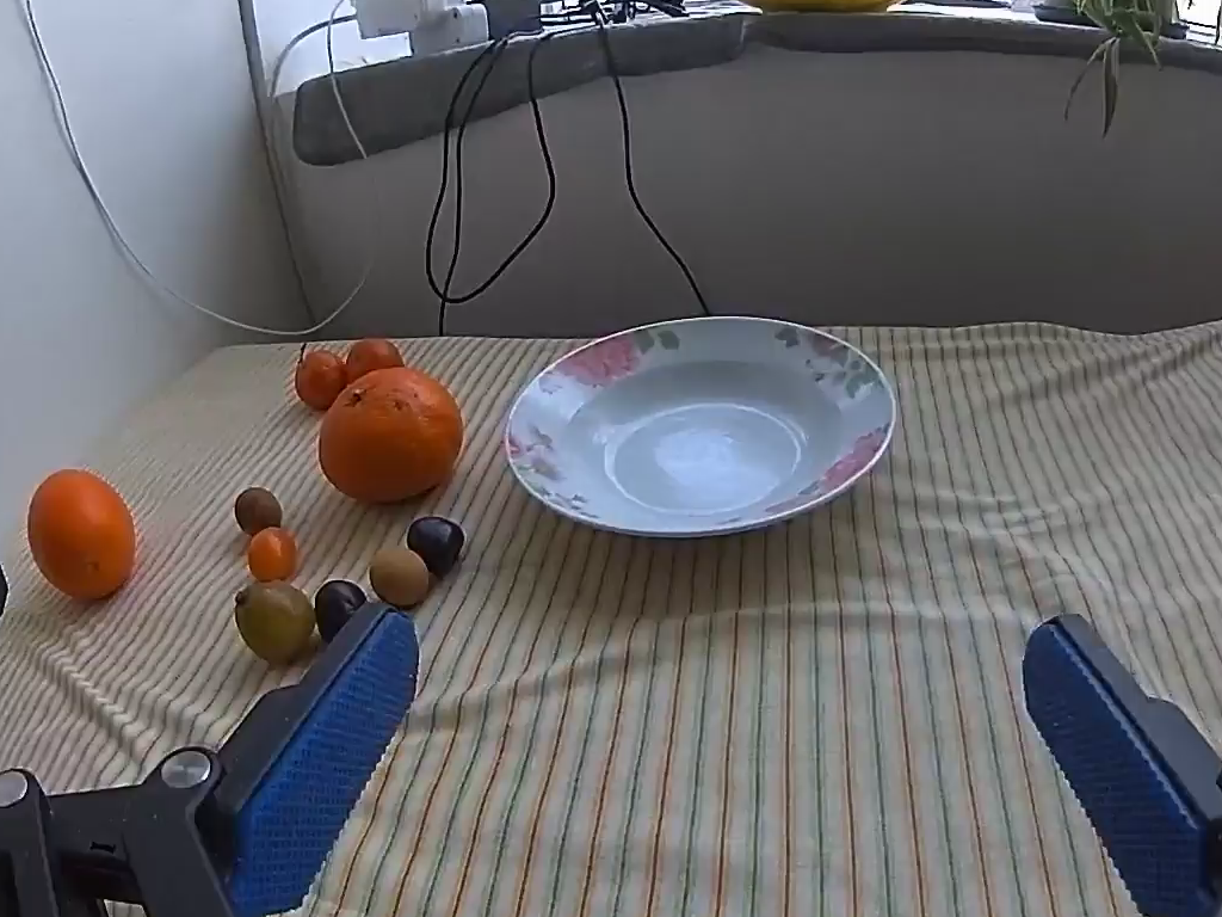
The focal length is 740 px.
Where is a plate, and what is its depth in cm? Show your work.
Location: (707, 425)
Endpoints: (507, 426), (893, 426)
Apparent span = 893 - 507 = 386 px
Actual span ≈ 17.5 cm
Depth = focal length * actual span / apparent span = 740 * 17.5 / 386 = 33.5 cm
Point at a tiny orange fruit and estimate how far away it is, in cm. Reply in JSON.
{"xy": [269, 555], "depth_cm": 28.7}
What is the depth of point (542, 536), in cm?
31.3
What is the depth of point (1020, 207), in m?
0.539
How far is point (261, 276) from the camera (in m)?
0.599
